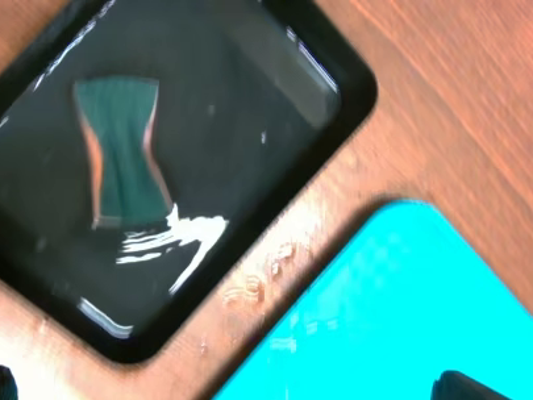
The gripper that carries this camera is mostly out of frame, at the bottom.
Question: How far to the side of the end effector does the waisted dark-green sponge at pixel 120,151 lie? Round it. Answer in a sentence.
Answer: Seen from the wrist camera, the waisted dark-green sponge at pixel 120,151 is offset from the fingertips by 7 cm left.

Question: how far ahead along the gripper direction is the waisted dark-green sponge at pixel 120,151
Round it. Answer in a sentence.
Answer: In the pointing direction, the distance still to close between the jaws and the waisted dark-green sponge at pixel 120,151 is 22 cm.

